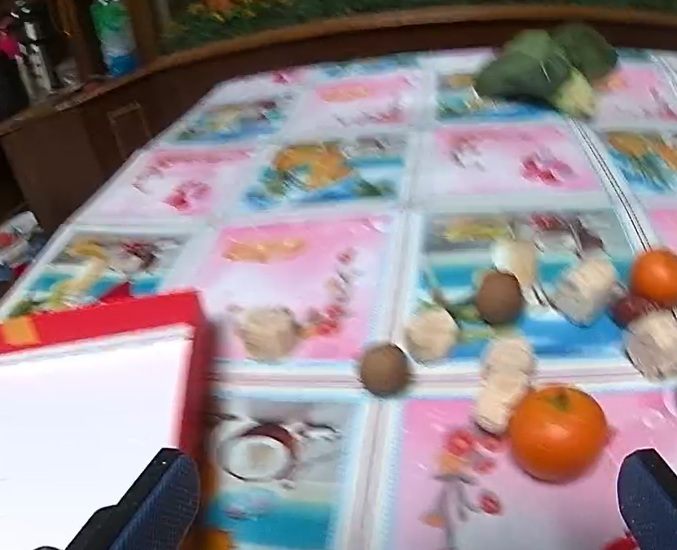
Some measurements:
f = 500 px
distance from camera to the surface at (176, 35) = 52 in.
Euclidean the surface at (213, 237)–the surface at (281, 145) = 6 in.
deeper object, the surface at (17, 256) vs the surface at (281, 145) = The surface at (17, 256).
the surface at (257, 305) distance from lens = 11 in.
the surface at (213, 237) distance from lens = 13 in.
